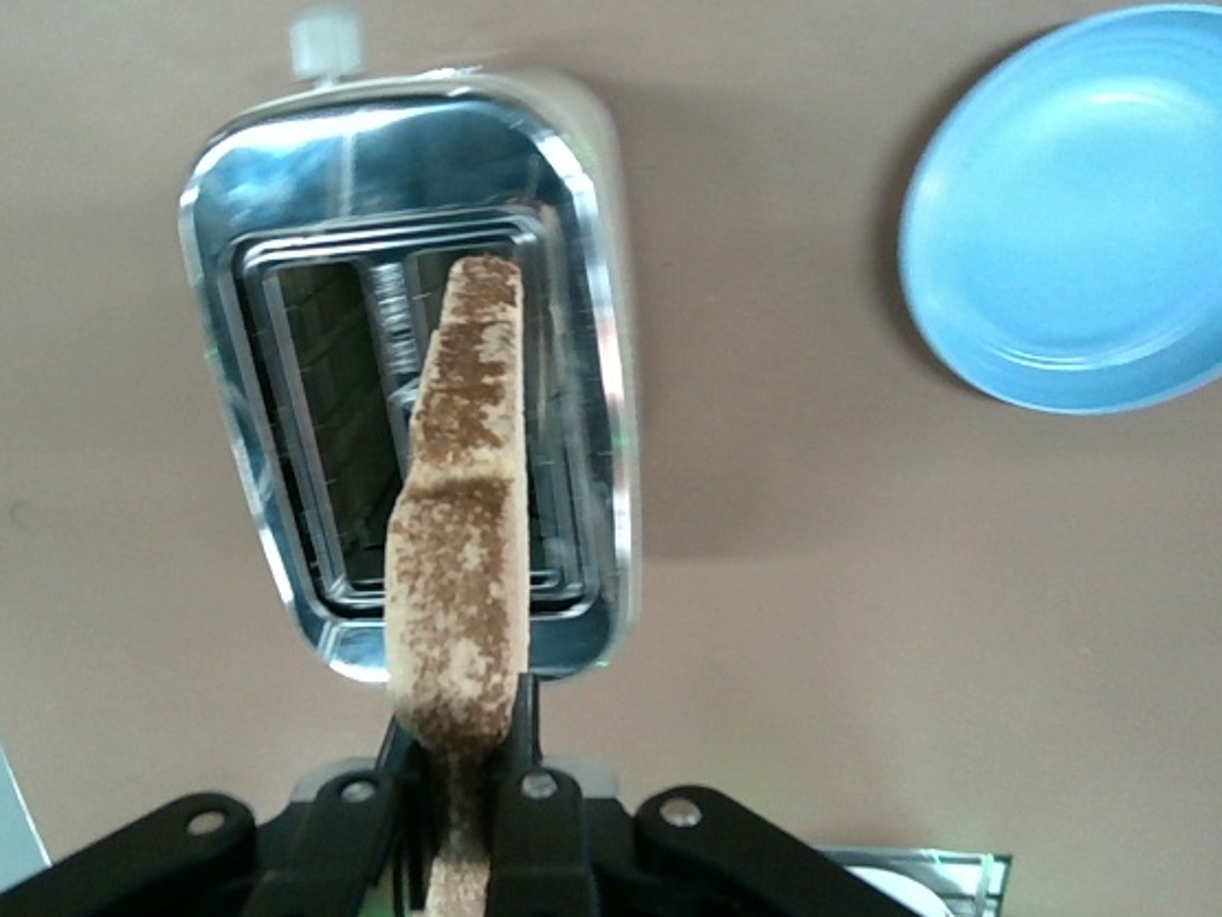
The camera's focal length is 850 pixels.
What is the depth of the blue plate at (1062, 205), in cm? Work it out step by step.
True size: about 19.3 cm
Edges: (1061, 29), (1061, 410)
Size in the image = 410 - 29 = 381 px
Depth = focal length * true size / size in the image = 850 * 19.3 / 381 = 43.1 cm
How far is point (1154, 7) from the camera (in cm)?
38.2
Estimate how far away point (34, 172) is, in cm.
49.2
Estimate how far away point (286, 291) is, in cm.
30.9
